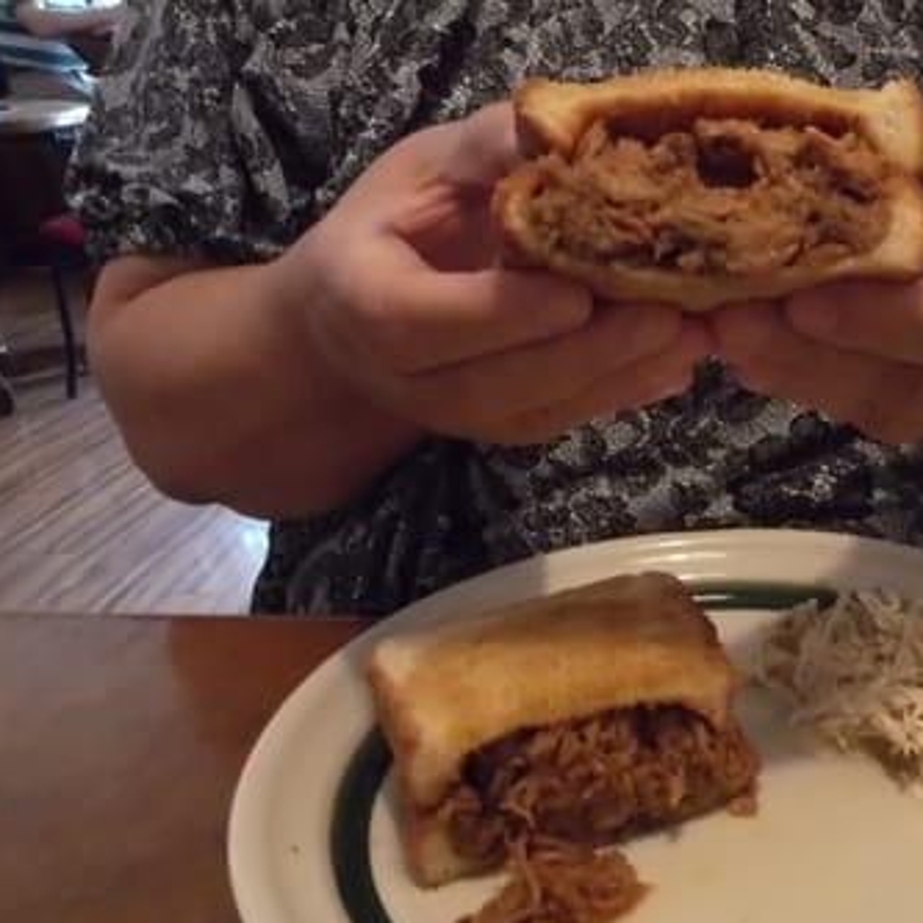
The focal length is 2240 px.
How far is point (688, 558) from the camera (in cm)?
79.2
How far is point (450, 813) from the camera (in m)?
0.65
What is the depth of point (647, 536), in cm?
79.6
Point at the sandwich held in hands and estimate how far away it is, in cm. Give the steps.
Pixel: (716, 187)
Endpoints: (500, 187), (921, 187)
Apparent size = 921 − 500 = 421 px
True size ≈ 12.0 cm
Depth = focal length × true size ÷ apparent size = 2240 × 12.0 ÷ 421 = 63.8 cm
